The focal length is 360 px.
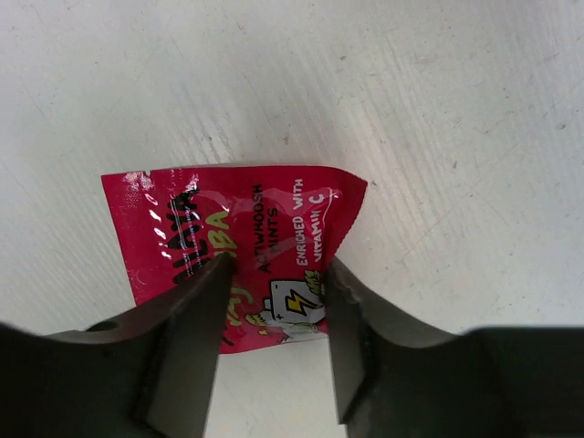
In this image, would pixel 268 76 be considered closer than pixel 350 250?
Yes

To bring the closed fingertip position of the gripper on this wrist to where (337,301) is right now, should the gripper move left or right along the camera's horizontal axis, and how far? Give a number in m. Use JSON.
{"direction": "right", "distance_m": 0.021}

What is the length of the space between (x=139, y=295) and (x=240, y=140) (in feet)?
0.27

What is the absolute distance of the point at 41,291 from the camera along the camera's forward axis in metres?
0.16

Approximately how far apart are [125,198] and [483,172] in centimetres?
13.9

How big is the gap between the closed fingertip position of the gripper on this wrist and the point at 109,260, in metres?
0.07

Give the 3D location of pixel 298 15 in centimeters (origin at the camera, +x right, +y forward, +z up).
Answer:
(0.2, 11.9, 7.0)

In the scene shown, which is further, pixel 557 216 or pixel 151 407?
pixel 557 216

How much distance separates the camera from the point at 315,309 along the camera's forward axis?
14.4cm

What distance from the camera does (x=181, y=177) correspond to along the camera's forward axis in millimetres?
138

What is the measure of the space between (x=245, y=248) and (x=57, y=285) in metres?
0.09

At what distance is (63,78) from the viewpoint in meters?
0.13

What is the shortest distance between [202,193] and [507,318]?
0.14 meters

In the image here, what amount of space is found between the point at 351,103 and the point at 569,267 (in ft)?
0.36

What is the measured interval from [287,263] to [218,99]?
0.217 feet

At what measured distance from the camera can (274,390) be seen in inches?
6.82

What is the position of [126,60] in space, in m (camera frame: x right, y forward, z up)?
(-0.059, 0.127, 0.059)

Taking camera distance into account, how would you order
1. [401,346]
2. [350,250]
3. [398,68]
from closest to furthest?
[401,346] < [398,68] < [350,250]

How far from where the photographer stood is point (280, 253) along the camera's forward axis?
138mm

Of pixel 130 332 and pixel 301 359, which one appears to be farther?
pixel 301 359

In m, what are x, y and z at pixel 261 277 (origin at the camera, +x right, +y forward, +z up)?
(-0.012, 0.142, -0.021)

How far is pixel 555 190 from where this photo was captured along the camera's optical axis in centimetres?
13.3

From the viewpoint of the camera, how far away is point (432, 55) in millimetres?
121

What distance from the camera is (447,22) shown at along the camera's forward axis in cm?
11.7

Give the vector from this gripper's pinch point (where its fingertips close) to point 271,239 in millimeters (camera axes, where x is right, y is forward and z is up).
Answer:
(-2, -14, 11)

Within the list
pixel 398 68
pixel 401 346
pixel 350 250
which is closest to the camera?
pixel 401 346

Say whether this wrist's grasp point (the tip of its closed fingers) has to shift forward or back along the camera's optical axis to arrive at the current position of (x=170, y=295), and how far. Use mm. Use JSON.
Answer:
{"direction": "back", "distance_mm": 51}
